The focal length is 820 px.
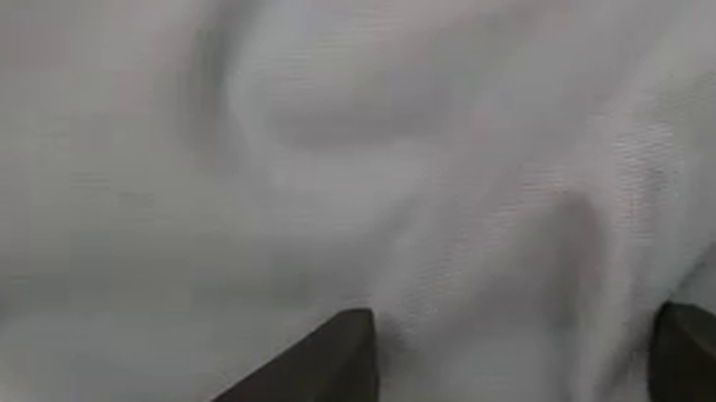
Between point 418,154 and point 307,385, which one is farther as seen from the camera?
point 418,154

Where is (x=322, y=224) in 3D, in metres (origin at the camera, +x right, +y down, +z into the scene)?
(-0.005, 0.003, 0.118)

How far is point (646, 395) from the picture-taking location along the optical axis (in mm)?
104

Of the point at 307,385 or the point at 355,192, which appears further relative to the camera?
the point at 355,192

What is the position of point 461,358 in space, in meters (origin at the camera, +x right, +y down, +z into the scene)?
(0.015, 0.022, 0.112)

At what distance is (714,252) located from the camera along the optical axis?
4.01 inches

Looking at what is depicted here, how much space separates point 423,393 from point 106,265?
0.053 metres

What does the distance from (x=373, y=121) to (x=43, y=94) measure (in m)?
0.055

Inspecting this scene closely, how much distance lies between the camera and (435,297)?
112 mm

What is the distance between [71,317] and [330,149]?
49mm

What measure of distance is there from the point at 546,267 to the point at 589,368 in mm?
14

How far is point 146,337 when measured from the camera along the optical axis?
126 mm

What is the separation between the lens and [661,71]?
104mm

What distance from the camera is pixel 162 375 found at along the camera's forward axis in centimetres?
12.4

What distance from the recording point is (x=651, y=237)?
0.101 meters

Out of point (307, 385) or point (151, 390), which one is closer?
point (307, 385)

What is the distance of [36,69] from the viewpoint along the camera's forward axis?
0.447ft

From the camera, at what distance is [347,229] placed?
0.383 feet

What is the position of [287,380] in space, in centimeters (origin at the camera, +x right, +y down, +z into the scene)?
(-0.7, 1.8, 8.4)

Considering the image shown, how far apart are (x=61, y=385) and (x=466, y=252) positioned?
6.6 centimetres

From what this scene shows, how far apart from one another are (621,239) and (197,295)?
0.063 metres
